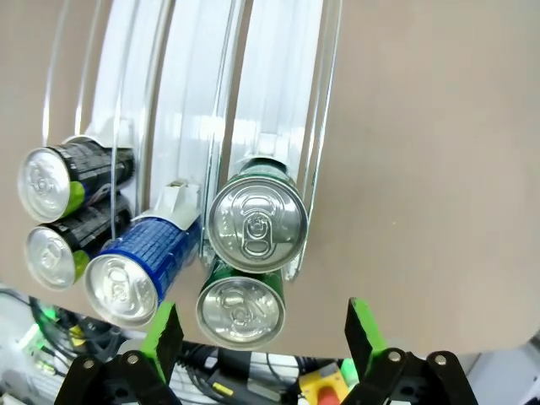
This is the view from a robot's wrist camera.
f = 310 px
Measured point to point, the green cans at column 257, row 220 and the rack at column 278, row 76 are 7 in apart.
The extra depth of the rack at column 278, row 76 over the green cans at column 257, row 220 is 4 in.
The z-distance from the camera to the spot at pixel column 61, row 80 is 10 in.
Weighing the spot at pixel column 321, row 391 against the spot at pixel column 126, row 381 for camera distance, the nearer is the spot at pixel column 126, row 381.
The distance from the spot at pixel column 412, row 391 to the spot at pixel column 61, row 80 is 15 in.
